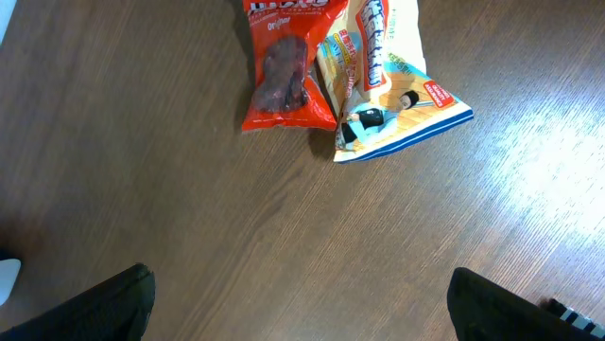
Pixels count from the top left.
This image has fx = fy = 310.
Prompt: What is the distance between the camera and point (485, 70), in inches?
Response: 12.9 inches.

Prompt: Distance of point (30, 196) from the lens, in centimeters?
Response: 41.8 centimeters.

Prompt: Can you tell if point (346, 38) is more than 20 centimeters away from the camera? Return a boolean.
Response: True

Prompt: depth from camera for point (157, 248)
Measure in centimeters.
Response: 40.0 centimeters.

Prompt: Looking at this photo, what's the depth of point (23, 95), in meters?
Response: 0.403 meters.

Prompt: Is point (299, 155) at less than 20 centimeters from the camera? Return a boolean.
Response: False

